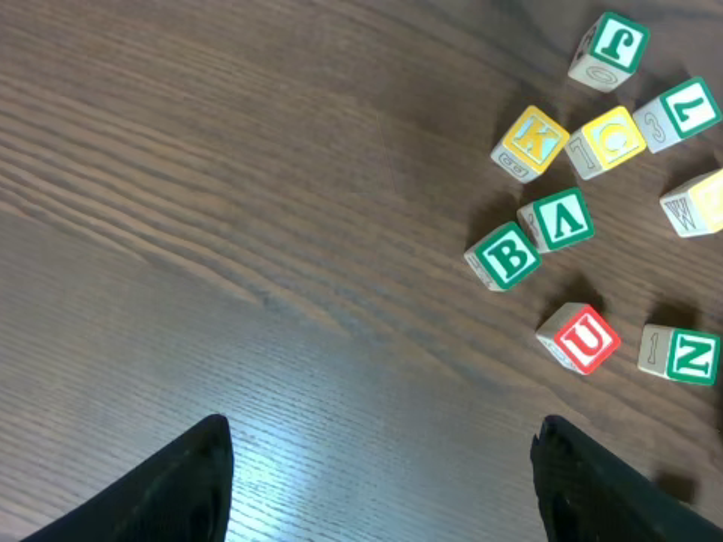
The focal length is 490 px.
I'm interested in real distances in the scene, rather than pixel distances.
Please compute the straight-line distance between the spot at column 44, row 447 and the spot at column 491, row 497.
28.1 cm
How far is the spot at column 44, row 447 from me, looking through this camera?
30.8 cm
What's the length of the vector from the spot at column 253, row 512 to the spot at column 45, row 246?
21.1 cm
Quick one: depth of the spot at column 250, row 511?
30.5 cm
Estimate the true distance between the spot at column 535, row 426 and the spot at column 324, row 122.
23.4 cm
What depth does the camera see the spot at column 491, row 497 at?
30.3 cm
